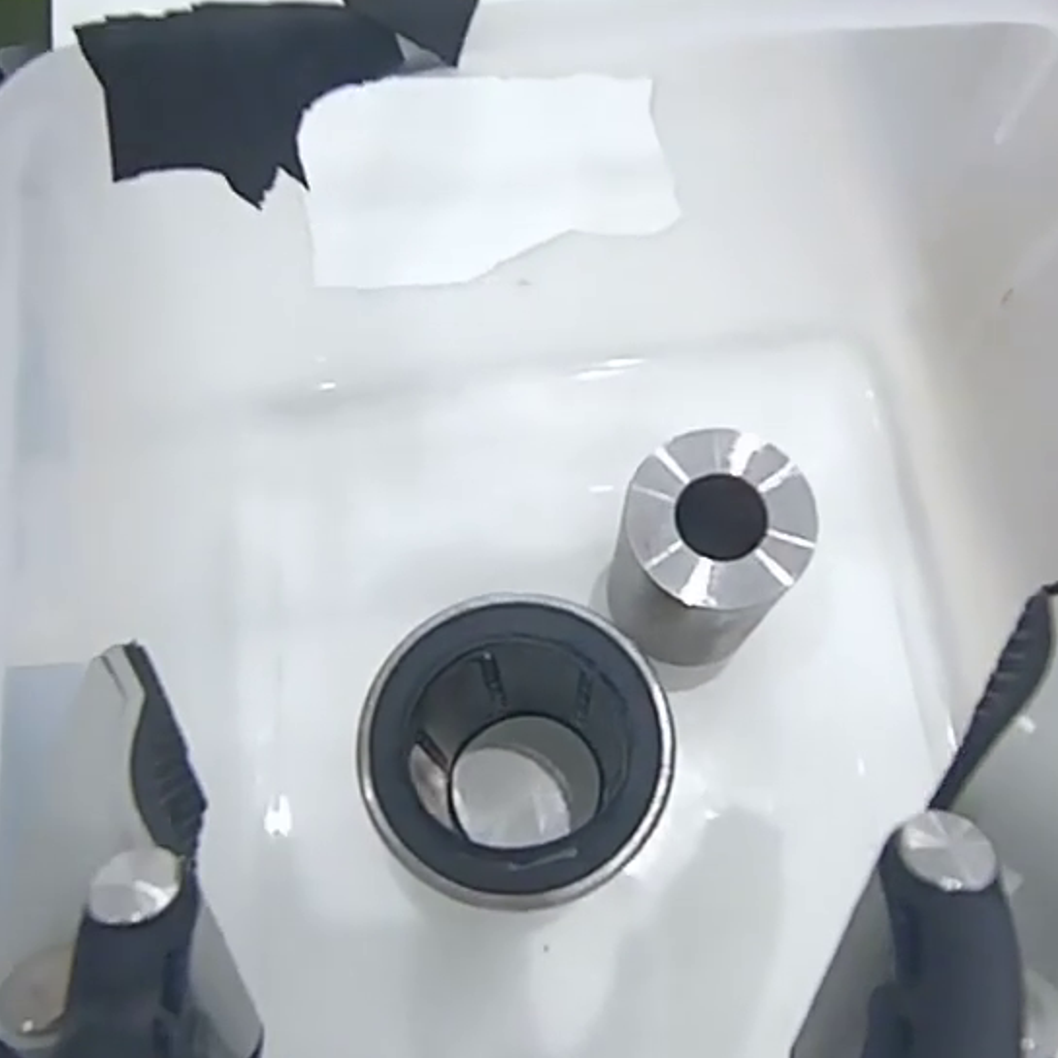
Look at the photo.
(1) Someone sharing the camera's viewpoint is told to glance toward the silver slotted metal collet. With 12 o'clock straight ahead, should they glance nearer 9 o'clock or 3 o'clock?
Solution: 3 o'clock
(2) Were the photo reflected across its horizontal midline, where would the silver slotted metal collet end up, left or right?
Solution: right
